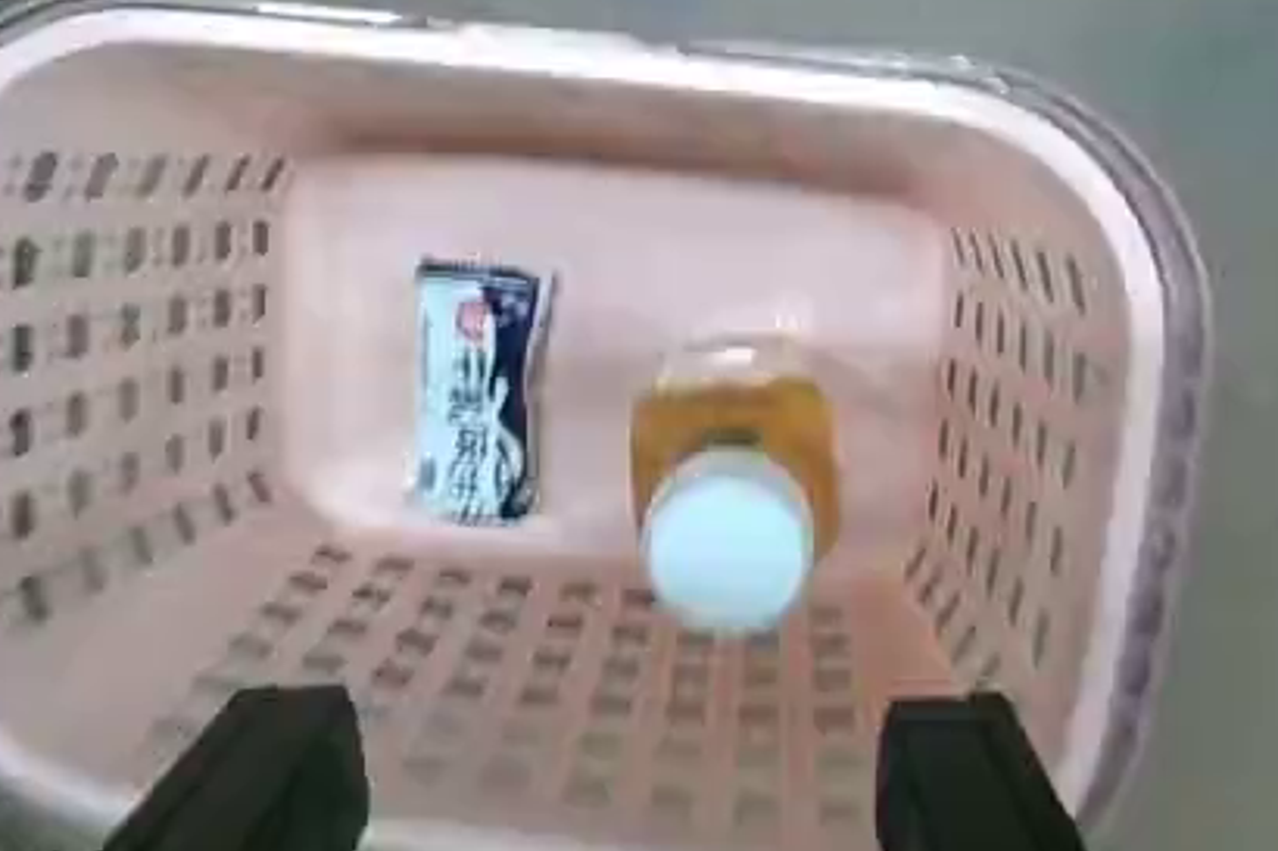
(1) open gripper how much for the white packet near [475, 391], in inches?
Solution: 1.6 inches
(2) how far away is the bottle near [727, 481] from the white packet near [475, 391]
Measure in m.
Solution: 0.165 meters
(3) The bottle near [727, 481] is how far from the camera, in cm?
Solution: 27.7 centimeters
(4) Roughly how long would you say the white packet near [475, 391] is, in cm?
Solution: 9.1 centimeters
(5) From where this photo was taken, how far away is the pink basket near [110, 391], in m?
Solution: 0.343 meters
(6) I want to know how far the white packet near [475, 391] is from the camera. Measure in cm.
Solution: 41.8 centimeters
